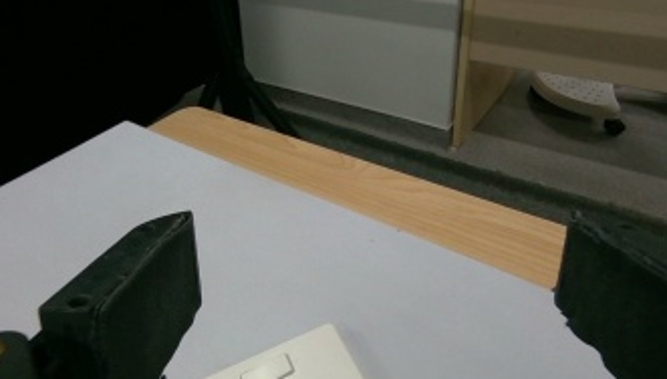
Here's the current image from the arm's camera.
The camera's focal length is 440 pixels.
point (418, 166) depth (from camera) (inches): 60.1
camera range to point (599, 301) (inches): 3.4
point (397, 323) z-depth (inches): 11.7
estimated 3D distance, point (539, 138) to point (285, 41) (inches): 39.8
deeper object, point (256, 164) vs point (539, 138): point (539, 138)
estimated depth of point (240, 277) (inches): 13.5
